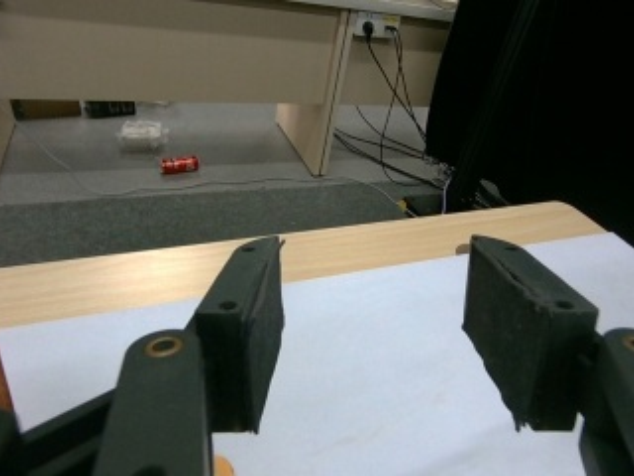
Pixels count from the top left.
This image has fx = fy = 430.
Of the two, pixel (357, 70) and pixel (167, 399), which is closest to the camera? Tell me briefly.
Answer:
From the camera's viewpoint, the closer of pixel (357, 70) and pixel (167, 399) is pixel (167, 399).
Can you tell if pixel (432, 385) is closer to the camera than pixel (151, 213)? True or false?
Answer:
true
How much distance separates the camera from pixel (12, 248)? Tell me briefly.
Answer:
From the lens, pixel (12, 248) is about 1.29 m away.
depth of pixel (561, 346)
Tell me briefly.
Answer:
From where the picture was taken, pixel (561, 346) is about 0.07 m away.
If I'm looking through this camera, how far away is pixel (56, 36)? Tell me briefly.
Answer:
Pixel (56, 36) lies at roughly 1.25 m from the camera.
how far between pixel (561, 346) and pixel (432, 385)
Tell me briefly.
Answer:
Between pixel (561, 346) and pixel (432, 385), the distance is 0.28 m.
